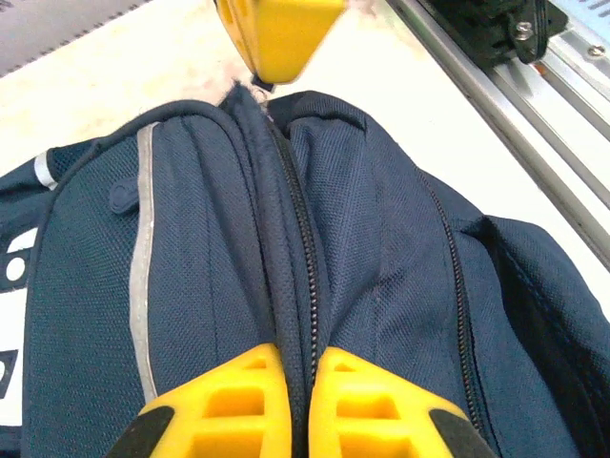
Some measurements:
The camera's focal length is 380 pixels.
Suppose a sheet of paper hides the photo's left half. Would most of the bag at (x=208, y=233) be hidden?
[1] no [2] yes
2
Suppose this photo were printed on window glass so it reads correctly from indoors. Seen from outdoors, is the zipper at (x=297, y=197) to the left or right of the zip at (x=475, y=400)?
[1] left [2] right
2
Taking x to grow rightward, would the offset dx = x_object - x_centre for the zip at (x=475, y=400) be positive or negative?
[1] negative [2] positive
2
In top-left-origin pixel coordinates, would checking whether the y of the zip at (x=475, y=400) exceeds the y of the zipper at (x=297, y=197) return true?
[1] no [2] yes
2
